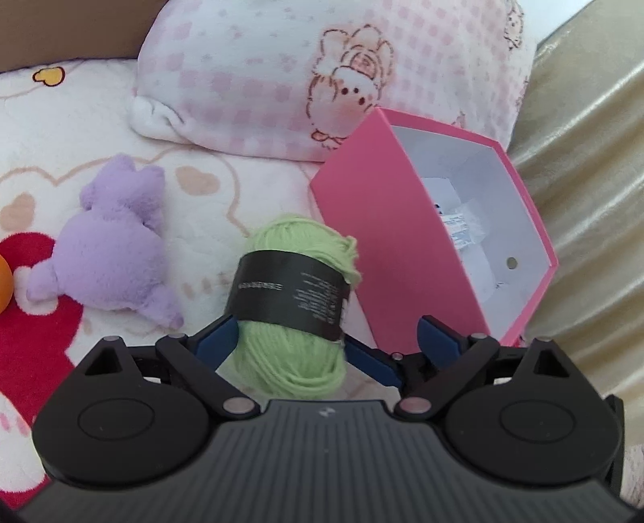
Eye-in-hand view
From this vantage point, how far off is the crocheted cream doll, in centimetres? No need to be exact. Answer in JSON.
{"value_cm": null}
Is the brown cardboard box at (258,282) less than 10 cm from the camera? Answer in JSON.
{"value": null}
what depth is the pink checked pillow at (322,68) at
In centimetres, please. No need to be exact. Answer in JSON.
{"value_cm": 23}
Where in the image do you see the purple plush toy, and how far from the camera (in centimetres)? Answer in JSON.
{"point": [108, 257], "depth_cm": 14}
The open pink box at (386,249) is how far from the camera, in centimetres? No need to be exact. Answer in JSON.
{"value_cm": 22}
